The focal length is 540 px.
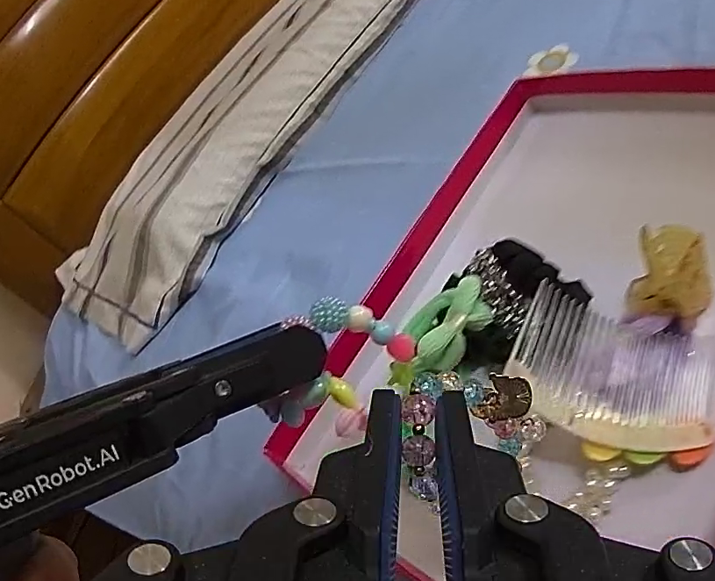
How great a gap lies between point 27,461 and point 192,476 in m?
0.268

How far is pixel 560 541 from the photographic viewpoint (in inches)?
2.68

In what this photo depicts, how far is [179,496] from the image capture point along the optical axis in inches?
13.53

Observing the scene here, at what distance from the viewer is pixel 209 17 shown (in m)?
0.865

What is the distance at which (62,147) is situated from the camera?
78.3 cm

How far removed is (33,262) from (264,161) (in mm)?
515

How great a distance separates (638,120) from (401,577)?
275mm

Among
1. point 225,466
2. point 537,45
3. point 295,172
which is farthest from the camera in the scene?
point 295,172

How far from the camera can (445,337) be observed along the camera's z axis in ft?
0.767

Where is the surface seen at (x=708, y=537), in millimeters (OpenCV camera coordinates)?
(117, 87, 142)

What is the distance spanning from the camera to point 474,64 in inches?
16.92

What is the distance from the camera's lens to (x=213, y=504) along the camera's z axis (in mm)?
315

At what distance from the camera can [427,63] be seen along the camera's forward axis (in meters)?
0.488

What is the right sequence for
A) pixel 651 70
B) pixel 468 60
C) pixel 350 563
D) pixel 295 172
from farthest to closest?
1. pixel 295 172
2. pixel 468 60
3. pixel 651 70
4. pixel 350 563

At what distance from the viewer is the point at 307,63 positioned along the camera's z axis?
0.582m

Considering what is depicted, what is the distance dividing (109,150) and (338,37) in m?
0.465

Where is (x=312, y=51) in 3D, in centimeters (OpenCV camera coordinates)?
(-5.7, -27.7, 58.6)

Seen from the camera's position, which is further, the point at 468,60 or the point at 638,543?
the point at 468,60

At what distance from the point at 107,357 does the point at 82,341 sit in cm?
8.5

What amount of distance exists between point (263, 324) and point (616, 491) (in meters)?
0.282

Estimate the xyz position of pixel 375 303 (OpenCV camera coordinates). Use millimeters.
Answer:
(10, 7, 295)

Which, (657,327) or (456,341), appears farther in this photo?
(456,341)

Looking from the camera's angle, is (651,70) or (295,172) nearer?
(651,70)
